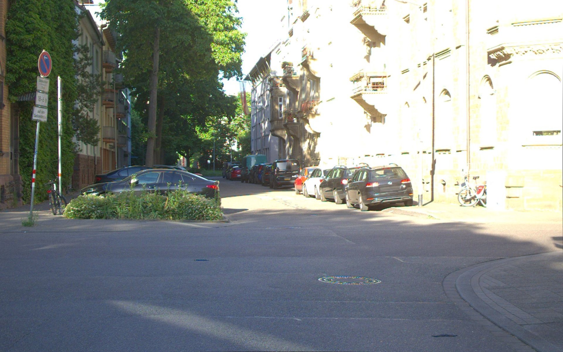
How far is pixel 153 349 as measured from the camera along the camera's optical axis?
25.7 feet

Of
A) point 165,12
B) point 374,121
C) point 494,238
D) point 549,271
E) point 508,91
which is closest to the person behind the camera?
point 549,271

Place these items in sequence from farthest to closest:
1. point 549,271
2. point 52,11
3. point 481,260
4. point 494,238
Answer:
1. point 52,11
2. point 494,238
3. point 481,260
4. point 549,271

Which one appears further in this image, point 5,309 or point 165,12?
point 165,12

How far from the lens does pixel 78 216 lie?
2639 cm

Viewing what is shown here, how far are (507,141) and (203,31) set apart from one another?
945 inches

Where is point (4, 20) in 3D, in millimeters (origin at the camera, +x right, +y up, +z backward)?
(-8095, 4432, -29540)

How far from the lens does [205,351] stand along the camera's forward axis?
7761 millimetres

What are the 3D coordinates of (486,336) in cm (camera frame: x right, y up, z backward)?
(180, -142, -875)

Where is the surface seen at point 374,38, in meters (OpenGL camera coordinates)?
(4.78, 6.74, -50.96)

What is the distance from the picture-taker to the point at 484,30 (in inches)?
1272

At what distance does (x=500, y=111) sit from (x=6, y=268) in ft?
69.7

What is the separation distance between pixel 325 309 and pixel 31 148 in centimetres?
2568

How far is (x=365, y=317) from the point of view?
9.68m

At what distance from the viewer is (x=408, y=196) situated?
32.6 metres

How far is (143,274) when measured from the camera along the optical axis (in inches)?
507

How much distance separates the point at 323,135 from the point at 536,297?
5676cm

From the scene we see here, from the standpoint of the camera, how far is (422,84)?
4075cm

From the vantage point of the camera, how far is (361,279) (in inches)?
501

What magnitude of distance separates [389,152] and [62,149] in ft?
48.1

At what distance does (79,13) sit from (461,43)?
18.7 meters

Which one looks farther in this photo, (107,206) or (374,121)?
(374,121)

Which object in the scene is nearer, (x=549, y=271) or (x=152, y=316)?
(x=152, y=316)
